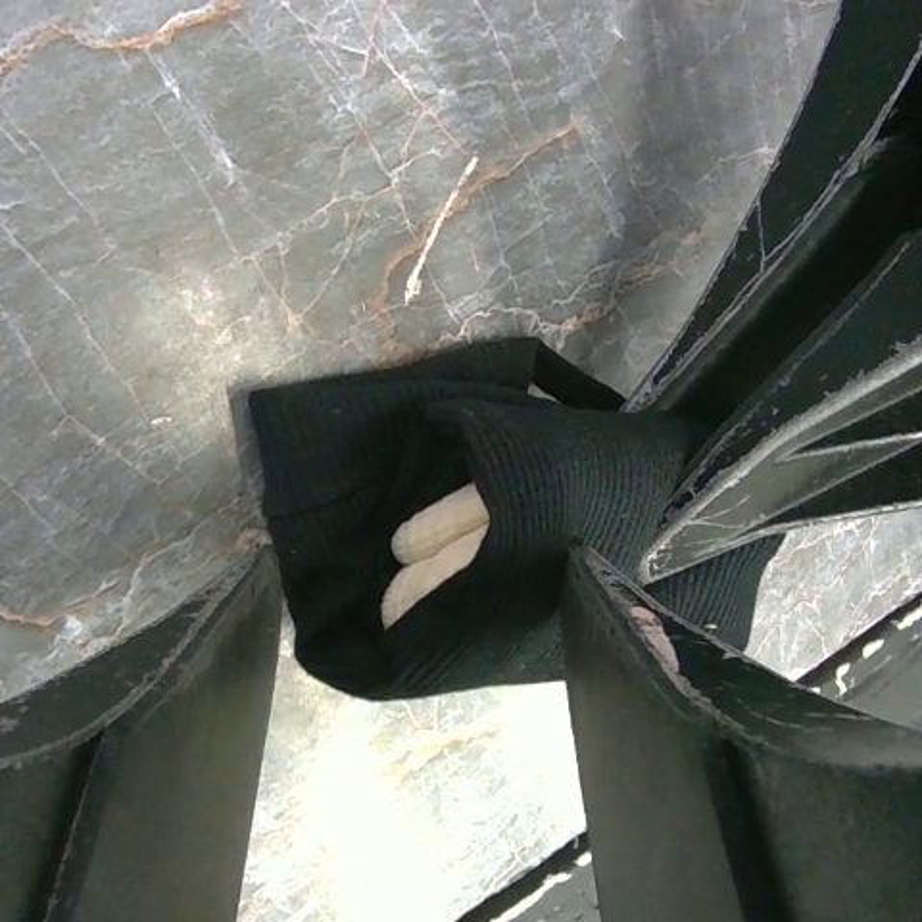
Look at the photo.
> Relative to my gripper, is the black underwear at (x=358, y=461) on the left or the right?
left
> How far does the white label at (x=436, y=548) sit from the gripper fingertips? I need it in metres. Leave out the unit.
0.005
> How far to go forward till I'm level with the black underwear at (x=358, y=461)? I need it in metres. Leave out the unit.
0.021
